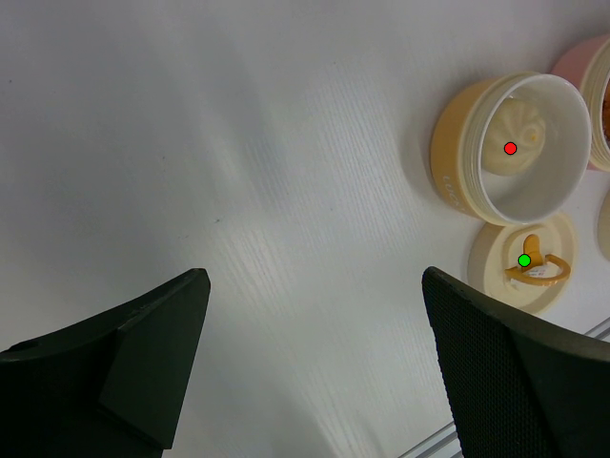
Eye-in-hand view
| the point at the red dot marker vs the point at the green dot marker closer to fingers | point at the red dot marker |
